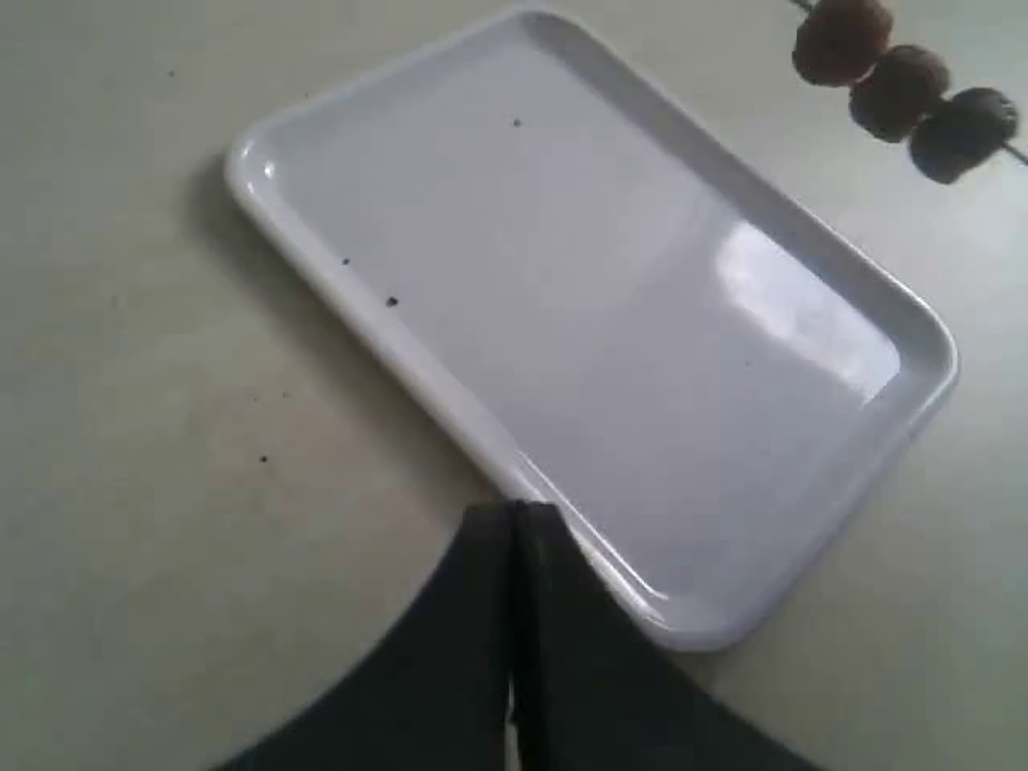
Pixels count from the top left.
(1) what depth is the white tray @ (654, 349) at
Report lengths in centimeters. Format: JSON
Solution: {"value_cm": 30.9}
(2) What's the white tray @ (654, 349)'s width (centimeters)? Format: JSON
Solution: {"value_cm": 26.3}
